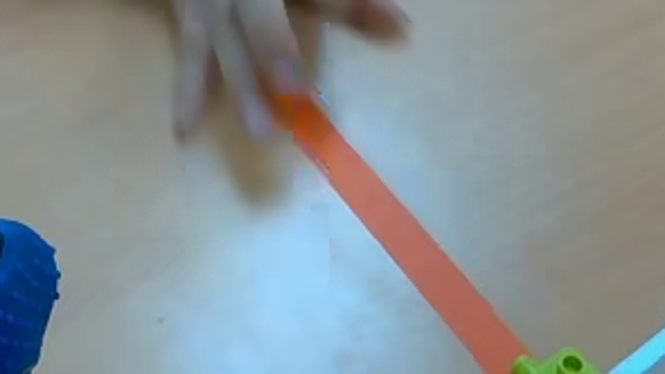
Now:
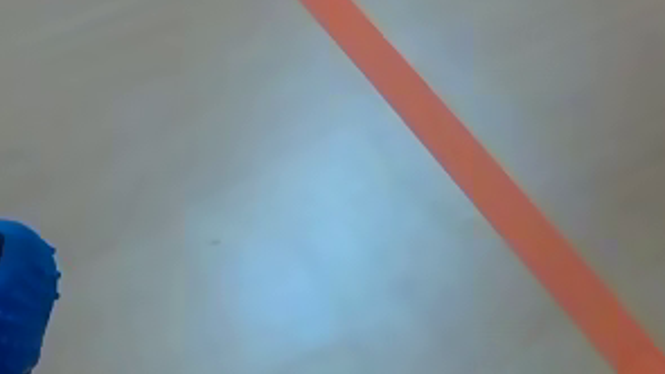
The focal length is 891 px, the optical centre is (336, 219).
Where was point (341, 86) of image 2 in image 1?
[282, 166]
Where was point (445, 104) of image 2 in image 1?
[382, 182]
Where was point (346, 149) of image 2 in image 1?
[286, 228]
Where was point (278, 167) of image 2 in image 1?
[221, 247]
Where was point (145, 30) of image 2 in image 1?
[95, 114]
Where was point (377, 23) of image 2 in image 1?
[318, 104]
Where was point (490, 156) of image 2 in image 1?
[424, 232]
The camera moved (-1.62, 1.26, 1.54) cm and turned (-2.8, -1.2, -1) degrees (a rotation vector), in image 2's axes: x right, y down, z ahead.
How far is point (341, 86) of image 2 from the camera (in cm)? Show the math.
In image 1: (282, 166)
Lens distortion: small
Corrected for the turn = (282, 166) rotated by (2.8, 1.2, 1) degrees = (302, 121)
Shift in x = 302 - 341 = -39 px
Pixels from centre = 302 - 336 = -34 px
Depth = (focal length * move right - pixels from centre * move ahead) / shift = (891 * (-1.62) - (-34) * 1.54) / (-39) = (-1443.42 - (-52.36)) / (-39) = -1391.06 / (-39) = 35.7 cm
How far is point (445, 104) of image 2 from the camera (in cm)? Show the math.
In image 1: (382, 182)
Lens distortion: small
Corrected for the turn = (382, 182) rotated by (2.8, 1.2, 1) degrees = (402, 139)
Shift in x = 402 - 445 = -43 px
Pixels from centre = 402 - 336 = 66 px
Depth = (focal length * move right - pixels from centre * move ahead) / shift = (891 * (-1.62) - 66 * 1.54) / (-43) = (-1443.42 - 101.64) / (-43) = -1545.06 / (-43) = 35.9 cm
